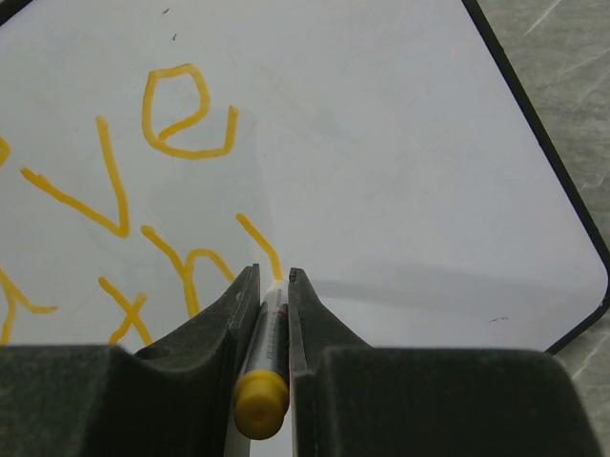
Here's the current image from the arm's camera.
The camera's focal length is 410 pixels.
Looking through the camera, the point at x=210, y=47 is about 167 millimetres away.
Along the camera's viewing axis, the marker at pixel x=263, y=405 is 73 millimetres out.
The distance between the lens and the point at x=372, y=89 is 181 millimetres.
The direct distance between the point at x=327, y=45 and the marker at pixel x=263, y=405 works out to 149 millimetres.
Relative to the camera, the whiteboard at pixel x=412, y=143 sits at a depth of 189 millimetres.
